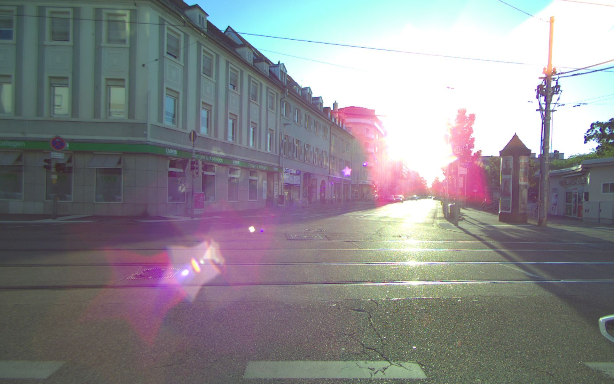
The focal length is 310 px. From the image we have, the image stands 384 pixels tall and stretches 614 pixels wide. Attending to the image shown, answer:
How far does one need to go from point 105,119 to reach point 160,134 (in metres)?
2.66

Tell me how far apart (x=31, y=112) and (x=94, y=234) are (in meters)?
12.5

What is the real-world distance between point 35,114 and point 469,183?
54750 millimetres

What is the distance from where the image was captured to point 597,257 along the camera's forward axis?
23.8 ft

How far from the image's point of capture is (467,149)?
2458 cm

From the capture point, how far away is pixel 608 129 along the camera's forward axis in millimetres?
33469

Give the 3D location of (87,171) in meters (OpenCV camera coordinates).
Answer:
(-11.70, -1.15, 16.59)

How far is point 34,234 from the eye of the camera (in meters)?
8.83

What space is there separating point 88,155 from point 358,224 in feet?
47.5

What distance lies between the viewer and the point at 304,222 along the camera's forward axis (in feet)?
45.9

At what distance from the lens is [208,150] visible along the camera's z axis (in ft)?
69.8

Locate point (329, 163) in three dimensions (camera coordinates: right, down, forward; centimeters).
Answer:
(293, -436, 4584)

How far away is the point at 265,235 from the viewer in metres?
9.51

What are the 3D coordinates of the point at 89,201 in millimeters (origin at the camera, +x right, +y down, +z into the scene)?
(-11629, 352, 16642)

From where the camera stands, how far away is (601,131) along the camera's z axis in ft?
109

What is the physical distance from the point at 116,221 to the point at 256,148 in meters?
15.3

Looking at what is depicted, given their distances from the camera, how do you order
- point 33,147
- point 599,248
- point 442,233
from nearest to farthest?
point 599,248 < point 442,233 < point 33,147

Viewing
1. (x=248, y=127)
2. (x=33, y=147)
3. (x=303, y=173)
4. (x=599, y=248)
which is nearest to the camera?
(x=599, y=248)

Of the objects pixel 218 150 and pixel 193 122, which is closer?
pixel 193 122

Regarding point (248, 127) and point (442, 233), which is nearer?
point (442, 233)

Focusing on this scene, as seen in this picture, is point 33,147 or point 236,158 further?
point 236,158

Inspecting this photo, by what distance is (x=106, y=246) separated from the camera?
7.21 m

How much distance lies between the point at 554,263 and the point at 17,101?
23431 millimetres
